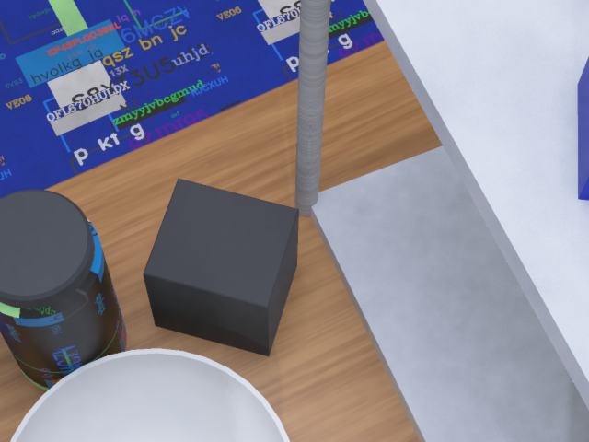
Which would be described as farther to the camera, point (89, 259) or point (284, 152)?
point (284, 152)

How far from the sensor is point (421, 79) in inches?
20.40

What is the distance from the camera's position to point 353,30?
5.357ft

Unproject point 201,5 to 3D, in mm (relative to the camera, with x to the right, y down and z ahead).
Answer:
(-123, -284, 1648)

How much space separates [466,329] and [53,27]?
3.281ft

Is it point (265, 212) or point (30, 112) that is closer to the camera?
point (265, 212)

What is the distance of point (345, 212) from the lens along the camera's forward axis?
815 mm

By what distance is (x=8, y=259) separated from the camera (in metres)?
0.648

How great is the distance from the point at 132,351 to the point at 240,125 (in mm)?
199

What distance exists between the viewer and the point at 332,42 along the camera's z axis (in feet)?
5.329

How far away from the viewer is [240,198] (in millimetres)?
742

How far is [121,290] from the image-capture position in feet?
2.640

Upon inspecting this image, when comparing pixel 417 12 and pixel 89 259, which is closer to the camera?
pixel 417 12

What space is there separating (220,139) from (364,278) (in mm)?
145

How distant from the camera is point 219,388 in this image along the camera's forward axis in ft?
2.432

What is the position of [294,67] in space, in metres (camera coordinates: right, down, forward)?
(-0.001, -0.197, 1.607)

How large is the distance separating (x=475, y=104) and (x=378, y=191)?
31.0 centimetres

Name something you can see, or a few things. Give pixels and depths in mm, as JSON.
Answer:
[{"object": "box", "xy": [223, 266], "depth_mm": 722}]
